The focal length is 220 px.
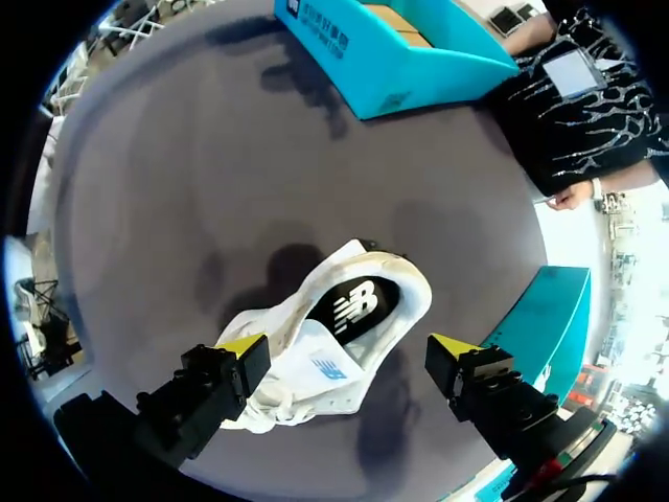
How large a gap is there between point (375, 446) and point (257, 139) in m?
0.497

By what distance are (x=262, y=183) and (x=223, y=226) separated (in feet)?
0.221

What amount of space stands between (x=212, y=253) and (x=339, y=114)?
0.238 m

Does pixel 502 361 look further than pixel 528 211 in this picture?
No

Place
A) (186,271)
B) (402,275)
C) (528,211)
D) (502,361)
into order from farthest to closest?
(528,211), (186,271), (402,275), (502,361)

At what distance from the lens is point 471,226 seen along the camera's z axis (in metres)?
0.305

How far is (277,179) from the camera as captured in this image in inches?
9.24

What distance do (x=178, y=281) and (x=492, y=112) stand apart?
646mm

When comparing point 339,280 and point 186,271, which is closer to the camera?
point 339,280

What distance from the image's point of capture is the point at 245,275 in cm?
22.7

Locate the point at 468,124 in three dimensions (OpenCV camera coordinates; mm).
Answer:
(221, -245, 310)

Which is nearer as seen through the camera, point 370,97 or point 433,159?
point 370,97

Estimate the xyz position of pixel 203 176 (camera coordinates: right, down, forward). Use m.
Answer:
(-0.177, -0.098, 0.211)

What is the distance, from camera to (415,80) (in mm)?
183

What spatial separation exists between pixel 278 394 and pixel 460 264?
11.38 inches

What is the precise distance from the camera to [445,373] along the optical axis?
3.20 inches

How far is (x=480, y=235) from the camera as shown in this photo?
31.1 cm

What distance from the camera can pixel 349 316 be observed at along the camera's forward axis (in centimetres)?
21.2

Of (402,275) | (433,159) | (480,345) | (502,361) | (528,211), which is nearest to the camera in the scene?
(502,361)

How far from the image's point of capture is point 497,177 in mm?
326

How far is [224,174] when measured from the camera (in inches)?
8.58

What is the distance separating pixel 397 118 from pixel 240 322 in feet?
1.104

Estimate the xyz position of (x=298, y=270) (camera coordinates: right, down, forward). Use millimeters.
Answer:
(-57, 15, 243)
